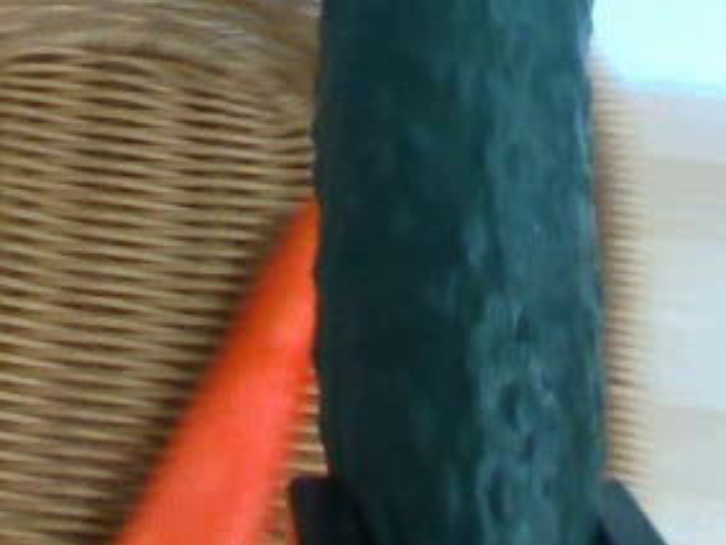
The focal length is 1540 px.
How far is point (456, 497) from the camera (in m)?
0.15
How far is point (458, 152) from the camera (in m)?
0.15
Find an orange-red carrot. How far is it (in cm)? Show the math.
Position in the image: (195, 530)
Edge pixels: (191, 404), (288, 456)
Size in pixels = √((288 - 191)² + (456 - 404)²) = 110 px
Real size ≈ 2.7 cm
Depth = focal length × real size / size in pixels = 1540 × 2.7 / 110 = 37.8 cm
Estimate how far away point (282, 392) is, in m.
0.38
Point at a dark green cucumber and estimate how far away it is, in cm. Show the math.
Position in the image: (456, 262)
Edge pixels: (322, 242), (593, 234)
Size in pixels = √((593 - 322)² + (242 - 234)²) = 271 px
Real size ≈ 2.8 cm
Depth = focal length × real size / size in pixels = 1540 × 2.8 / 271 = 15.9 cm
